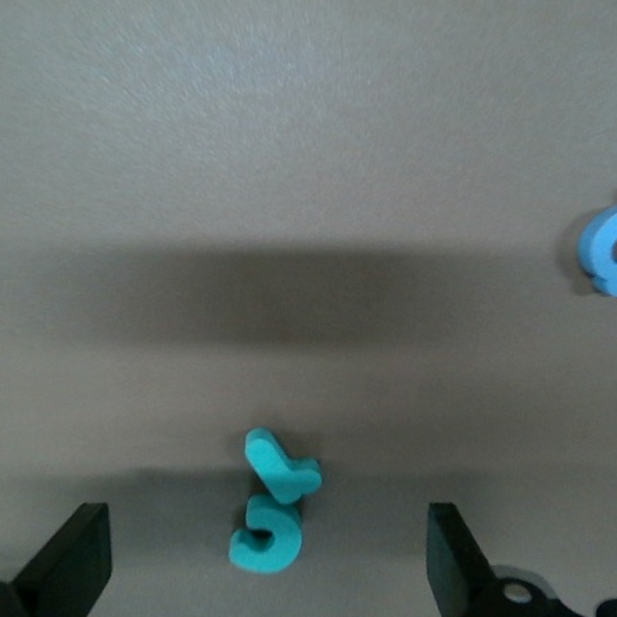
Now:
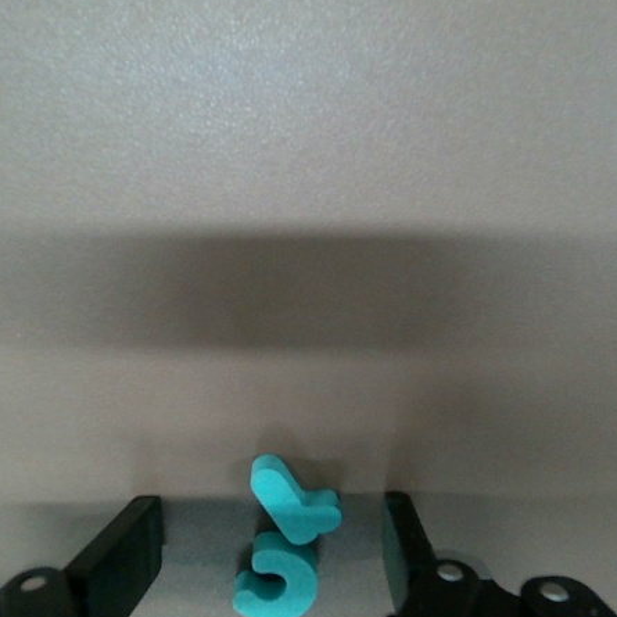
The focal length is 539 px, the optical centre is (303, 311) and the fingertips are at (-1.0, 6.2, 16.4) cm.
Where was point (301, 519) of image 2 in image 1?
[287, 482]
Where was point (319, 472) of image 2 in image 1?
[301, 442]
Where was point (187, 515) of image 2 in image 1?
[189, 480]
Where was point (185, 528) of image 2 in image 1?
[186, 493]
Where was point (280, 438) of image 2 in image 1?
[269, 414]
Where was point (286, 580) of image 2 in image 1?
[274, 534]
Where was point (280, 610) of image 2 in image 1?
[270, 561]
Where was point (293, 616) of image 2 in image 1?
[281, 566]
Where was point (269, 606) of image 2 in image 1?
[260, 558]
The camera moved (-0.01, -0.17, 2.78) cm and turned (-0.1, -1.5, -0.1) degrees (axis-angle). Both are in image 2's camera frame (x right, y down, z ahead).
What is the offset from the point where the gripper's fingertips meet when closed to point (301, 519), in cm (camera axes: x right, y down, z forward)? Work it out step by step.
Match in image 1: (287, 482)
Lens distortion: small
Corrected for the turn = (287, 482) rotated by (0.1, 1.5, 0.1) degrees = (301, 481)
Shift in y = 481 - 519 = -38 px
Pixels from centre = 481 - 311 = 170 px
Depth = (focal length * move down - pixels from centre * move ahead) / shift = (539 * (-0.17) - 170 * 2.78) / (-38) = (-91.63 - 472.6) / (-38) = -564.23 / (-38) = 14.8 cm
Right of the camera = (x - centre x) * depth / focal length = (301 - 303) * 14.8 / 539 = -0.1 cm
Down from the camera = (y - centre y) * depth / focal length = (519 - 311) * 14.8 / 539 = 5.7 cm
Offset = (right, down, depth) - fingertips = (-0.1, 5.7, 14.8) - (-1.0, 6.2, 16.4) = (0.9, -0.5, -1.6) cm
Between the fingers? yes
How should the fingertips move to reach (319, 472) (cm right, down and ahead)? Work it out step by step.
Match in image 1: (301, 442)
Lens distortion: small
Corrected for the turn = (301, 442) rotated by (0.1, 1.5, 0.1) degrees = (315, 441)
Shift in y = 441 - 472 = -31 px
Pixels from centre = 441 - 311 = 130 px
Depth = (focal length * move down - pixels from centre * move ahead) / shift = (539 * (-0.17) - 130 * 2.78) / (-31) = (-91.63 - 361.4) / (-31) = -453.03 / (-31) = 14.6 cm
Right of the camera = (x - centre x) * depth / focal length = (319 - 303) * 14.6 / 539 = 0.4 cm
Down from the camera = (y - centre y) * depth / focal length = (472 - 311) * 14.6 / 539 = 4.4 cm
Offset = (right, down, depth) - fingertips = (0.4, 4.4, 14.6) - (-1.0, 6.2, 16.4) = (1.4, -1.8, -1.8) cm
Between the fingers? no
